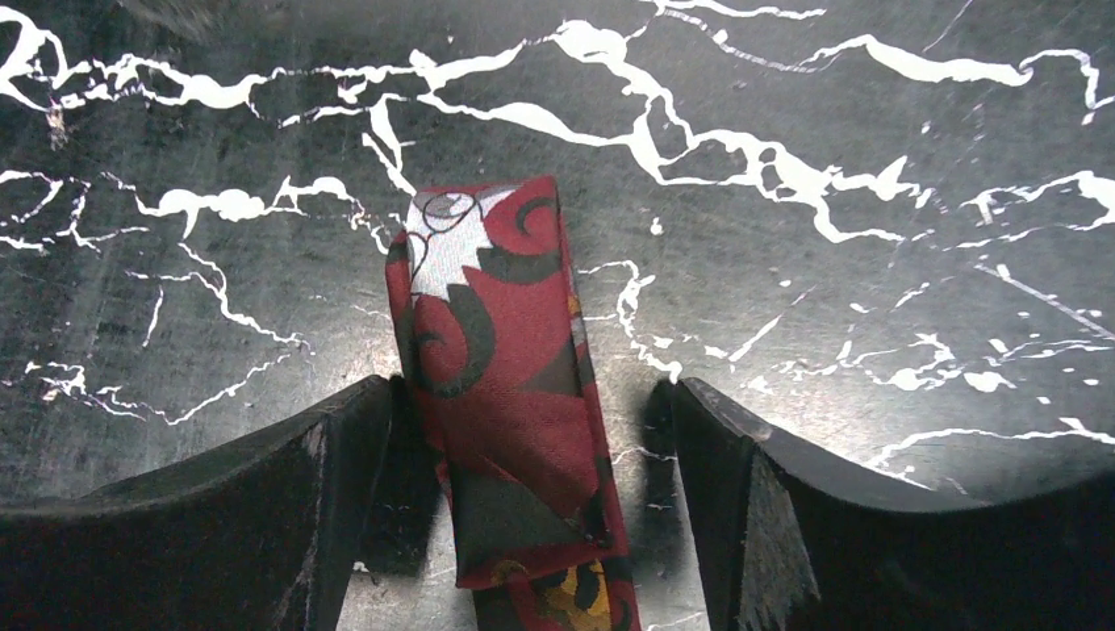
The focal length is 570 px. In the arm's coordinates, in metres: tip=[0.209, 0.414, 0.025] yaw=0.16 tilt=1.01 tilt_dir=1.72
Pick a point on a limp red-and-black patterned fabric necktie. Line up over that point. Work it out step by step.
Limp red-and-black patterned fabric necktie: at (485, 308)
Spot straight below the gripper: (528, 388)
Gap right in the image ~ -0.008 m
Gap up in the image ~ 0.015 m
Image right, in the arm's axes = (cos(yaw), sin(yaw)) = (cos(0.16), sin(0.16)) = (0.987, 0.159)
Image up, in the arm's axes = (-sin(yaw), cos(yaw)) = (-0.159, 0.987)
Move = gap right * image right + gap up * image up = -0.008 * (0.987, 0.159) + 0.015 * (-0.159, 0.987) = (-0.010, 0.014) m
Target = tip + move = (0.209, 0.414) + (-0.010, 0.014) = (0.199, 0.428) m
Distance to move = sqrt((-0.010)**2 + 0.014**2) = 0.017 m
Lined up before the move (within 0.02 m)? 0.017 < 0.02, so yes
